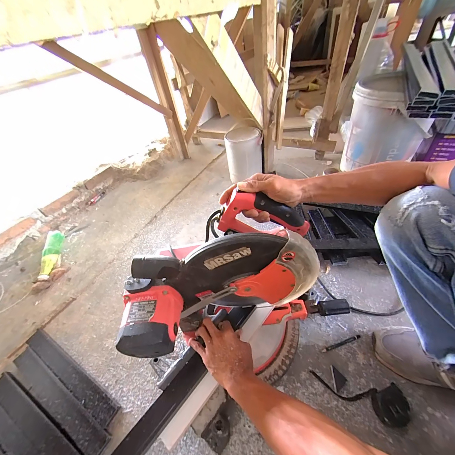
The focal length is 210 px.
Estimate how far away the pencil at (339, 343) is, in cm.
54.2
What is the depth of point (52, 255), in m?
0.833
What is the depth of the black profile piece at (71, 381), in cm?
57.2
